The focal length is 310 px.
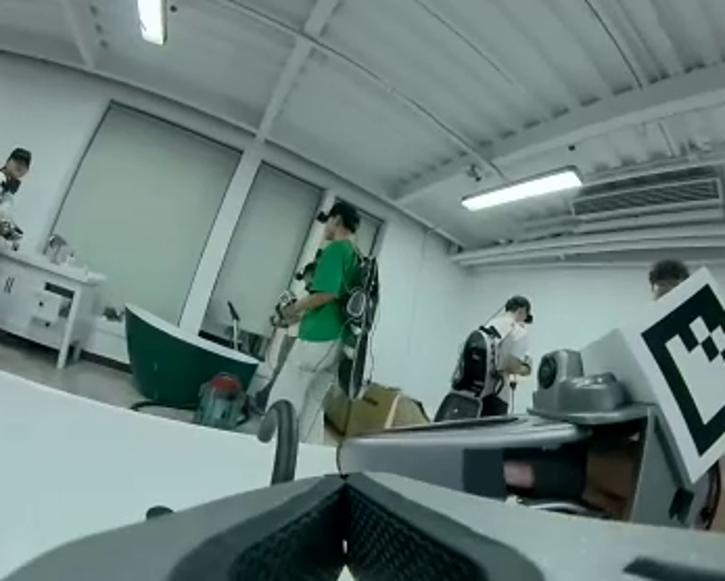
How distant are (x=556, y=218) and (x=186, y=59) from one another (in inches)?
155.91

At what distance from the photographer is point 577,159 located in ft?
7.557

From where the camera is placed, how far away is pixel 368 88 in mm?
2370

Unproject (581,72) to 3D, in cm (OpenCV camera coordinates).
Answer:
(137.9, -138.6, 157.7)

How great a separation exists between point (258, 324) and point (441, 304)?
2.481 meters

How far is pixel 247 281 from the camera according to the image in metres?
3.293

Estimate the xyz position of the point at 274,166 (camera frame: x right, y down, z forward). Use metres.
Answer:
(-0.967, -1.414, 3.365)

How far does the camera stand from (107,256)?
2.566m

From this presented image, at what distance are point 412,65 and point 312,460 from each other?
2516 millimetres

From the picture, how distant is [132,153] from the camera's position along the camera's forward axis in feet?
8.772

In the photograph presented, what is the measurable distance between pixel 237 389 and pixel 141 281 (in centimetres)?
170.5

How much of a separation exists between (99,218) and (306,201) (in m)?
2.243

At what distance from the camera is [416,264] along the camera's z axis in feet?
13.580

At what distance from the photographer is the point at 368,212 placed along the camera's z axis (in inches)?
151.60

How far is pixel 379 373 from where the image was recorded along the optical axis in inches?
151.37

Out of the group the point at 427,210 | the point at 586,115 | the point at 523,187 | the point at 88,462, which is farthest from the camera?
the point at 427,210

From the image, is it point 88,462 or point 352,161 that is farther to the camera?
point 352,161

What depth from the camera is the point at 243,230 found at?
327.4 centimetres

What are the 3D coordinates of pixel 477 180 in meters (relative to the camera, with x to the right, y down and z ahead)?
(1.099, -1.057, 2.897)

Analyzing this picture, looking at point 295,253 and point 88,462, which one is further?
point 295,253

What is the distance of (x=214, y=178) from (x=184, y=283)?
1.165 metres

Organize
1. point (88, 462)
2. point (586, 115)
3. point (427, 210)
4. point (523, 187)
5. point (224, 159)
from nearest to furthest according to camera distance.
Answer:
point (88, 462) < point (586, 115) < point (523, 187) < point (224, 159) < point (427, 210)

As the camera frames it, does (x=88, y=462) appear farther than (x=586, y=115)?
No
